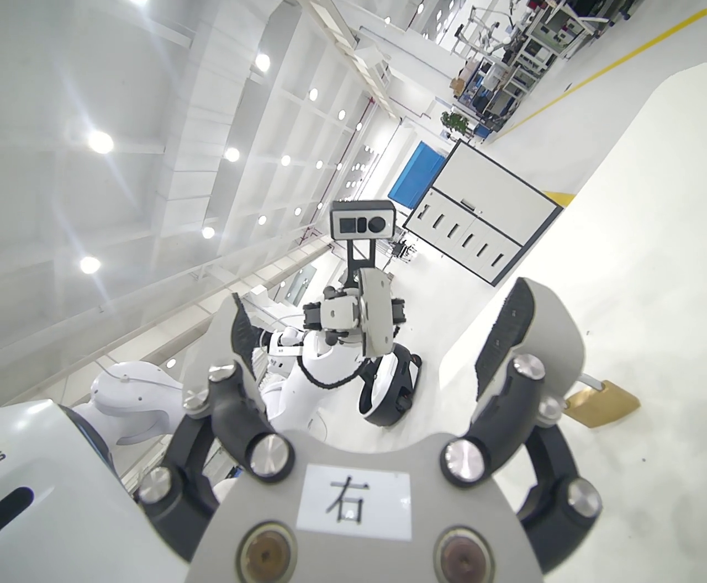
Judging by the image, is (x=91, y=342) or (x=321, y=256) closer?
(x=91, y=342)

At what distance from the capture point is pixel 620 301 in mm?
247

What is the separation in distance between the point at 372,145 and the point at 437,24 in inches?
115.02

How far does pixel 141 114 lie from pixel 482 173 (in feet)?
11.401

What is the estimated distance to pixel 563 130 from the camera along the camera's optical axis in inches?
105.08

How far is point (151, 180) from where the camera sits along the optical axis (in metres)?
3.076

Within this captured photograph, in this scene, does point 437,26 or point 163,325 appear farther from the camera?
point 437,26

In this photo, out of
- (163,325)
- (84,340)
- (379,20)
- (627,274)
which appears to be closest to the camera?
(627,274)

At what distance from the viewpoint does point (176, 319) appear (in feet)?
14.240

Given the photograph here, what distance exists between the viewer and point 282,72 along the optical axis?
3914 millimetres

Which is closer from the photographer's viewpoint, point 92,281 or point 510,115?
point 92,281

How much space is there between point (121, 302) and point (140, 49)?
3.103 m

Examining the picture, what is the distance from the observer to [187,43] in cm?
254.7

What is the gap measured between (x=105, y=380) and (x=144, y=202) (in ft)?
12.232

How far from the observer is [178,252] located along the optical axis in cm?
401.0

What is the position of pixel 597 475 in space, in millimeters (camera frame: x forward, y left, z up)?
(180, -179, -150)

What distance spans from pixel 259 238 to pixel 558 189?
16.946 feet

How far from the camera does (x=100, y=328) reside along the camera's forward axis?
11.088 ft

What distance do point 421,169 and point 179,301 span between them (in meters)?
4.581

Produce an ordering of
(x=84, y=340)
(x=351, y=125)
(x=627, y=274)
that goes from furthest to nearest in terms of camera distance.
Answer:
(x=351, y=125) > (x=84, y=340) > (x=627, y=274)

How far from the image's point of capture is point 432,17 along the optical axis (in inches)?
213.77

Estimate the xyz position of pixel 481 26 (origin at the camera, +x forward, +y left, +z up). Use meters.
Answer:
(4.812, -2.364, 4.915)

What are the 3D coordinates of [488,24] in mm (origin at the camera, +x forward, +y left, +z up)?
(4875, -2534, 5028)
